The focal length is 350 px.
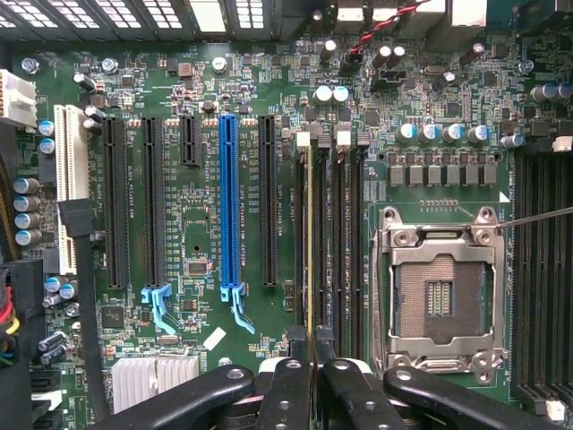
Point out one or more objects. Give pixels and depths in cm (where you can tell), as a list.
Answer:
- green motherboard (197,234): 19.6 cm
- finned silver heatsink (153,376): 19.0 cm
- ram (309,234)
- open CPU socket (440,287): 19.9 cm

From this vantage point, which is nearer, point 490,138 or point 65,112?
point 65,112

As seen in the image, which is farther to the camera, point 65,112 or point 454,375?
point 454,375

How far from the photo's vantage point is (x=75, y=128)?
18.0cm

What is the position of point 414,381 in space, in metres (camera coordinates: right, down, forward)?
(0.036, 0.046, 0.098)

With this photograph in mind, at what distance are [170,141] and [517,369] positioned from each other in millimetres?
238

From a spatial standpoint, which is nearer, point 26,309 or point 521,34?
point 26,309

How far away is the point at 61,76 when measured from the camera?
0.19m

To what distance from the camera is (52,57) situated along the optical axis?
0.19 m

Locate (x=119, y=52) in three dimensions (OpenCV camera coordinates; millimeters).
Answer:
(-90, -91, 190)

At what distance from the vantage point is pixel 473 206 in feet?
0.66

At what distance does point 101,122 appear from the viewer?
0.18 m

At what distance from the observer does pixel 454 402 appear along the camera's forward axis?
8.9 centimetres

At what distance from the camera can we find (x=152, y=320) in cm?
19.7

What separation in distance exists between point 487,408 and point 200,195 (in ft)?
0.52

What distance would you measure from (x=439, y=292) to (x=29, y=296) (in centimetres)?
22.0

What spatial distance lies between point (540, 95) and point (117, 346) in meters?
0.28

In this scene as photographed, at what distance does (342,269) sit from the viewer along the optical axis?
197 millimetres
